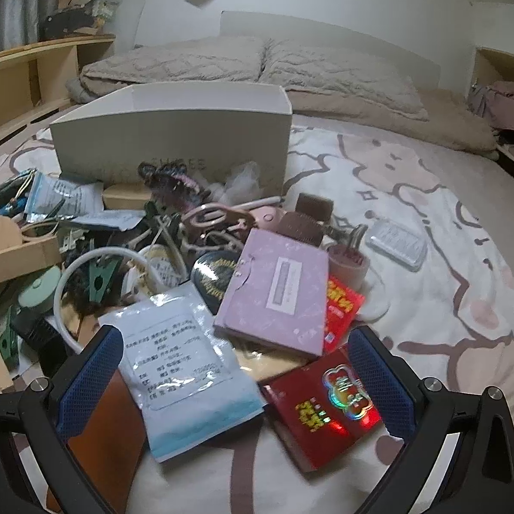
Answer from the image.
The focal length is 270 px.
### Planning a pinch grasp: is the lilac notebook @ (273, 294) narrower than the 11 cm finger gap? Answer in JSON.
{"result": true}

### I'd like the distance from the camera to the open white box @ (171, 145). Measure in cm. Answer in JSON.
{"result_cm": 27.1}

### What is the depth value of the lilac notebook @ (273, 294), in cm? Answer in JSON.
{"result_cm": 16.9}

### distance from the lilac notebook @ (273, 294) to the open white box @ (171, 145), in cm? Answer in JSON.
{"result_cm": 20.2}

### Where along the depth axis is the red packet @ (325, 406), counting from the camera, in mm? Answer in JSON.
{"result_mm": 120}

